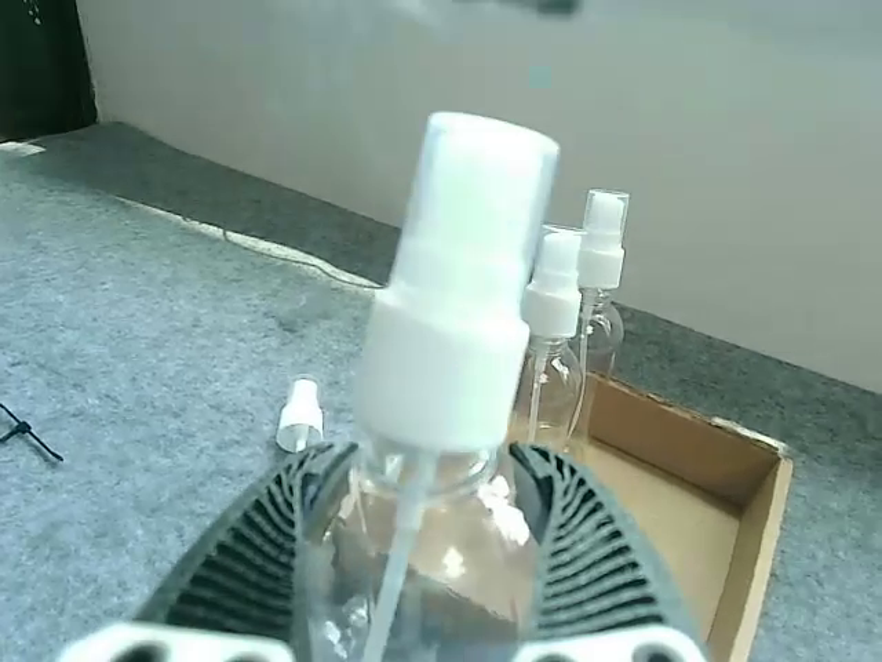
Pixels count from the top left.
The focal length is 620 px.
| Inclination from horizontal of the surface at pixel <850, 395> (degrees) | 0° |
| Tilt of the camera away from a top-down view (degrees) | 56° |
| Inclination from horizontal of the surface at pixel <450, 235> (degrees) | 65° |
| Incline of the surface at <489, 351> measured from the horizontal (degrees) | 72° |
